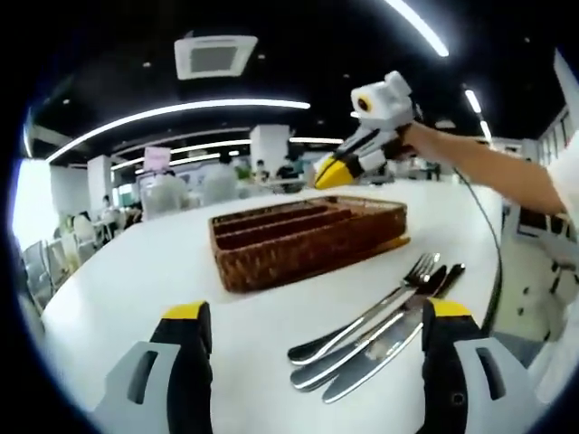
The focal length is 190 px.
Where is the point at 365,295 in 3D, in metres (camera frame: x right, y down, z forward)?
(0.059, 0.072, 0.176)

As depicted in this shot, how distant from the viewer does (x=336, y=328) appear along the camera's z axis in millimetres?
138

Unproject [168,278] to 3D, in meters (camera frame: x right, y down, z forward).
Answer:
(-0.210, 0.083, 0.228)

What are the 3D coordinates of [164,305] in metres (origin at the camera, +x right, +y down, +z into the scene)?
(-0.168, 0.096, 0.164)

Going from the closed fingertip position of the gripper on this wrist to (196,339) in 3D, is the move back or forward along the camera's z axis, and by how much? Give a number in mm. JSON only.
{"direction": "back", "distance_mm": 59}

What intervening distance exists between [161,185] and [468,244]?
2288 millimetres

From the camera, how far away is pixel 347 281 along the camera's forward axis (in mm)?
205

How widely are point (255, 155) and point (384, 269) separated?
4.085m

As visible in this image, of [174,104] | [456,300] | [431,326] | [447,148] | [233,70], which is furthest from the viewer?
[174,104]

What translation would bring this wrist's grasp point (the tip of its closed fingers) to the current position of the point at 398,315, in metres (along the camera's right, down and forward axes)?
(0.081, 0.028, 0.013)

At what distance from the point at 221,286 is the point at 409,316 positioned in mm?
208

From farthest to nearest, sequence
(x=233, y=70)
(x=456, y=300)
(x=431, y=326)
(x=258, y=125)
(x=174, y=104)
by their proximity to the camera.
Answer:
(x=258, y=125) > (x=174, y=104) > (x=233, y=70) > (x=456, y=300) > (x=431, y=326)

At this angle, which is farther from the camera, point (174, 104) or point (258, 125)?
point (258, 125)

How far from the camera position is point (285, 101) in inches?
117.73

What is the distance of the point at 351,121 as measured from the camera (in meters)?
4.104

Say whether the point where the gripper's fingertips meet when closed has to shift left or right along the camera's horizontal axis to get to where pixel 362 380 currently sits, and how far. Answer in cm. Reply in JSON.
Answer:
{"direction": "right", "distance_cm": 3.7}

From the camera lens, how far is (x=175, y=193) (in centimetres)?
169.1

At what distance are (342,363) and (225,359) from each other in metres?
0.085

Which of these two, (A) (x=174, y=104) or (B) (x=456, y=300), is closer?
(B) (x=456, y=300)

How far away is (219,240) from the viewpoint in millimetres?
259

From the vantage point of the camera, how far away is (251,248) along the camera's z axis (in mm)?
199

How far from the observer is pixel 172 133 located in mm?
3192

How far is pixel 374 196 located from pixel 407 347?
716 millimetres

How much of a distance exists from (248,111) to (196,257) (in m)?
4.103

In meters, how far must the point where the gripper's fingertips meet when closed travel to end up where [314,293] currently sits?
0.071

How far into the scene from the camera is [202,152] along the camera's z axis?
387.3 cm

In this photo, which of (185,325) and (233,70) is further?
(233,70)
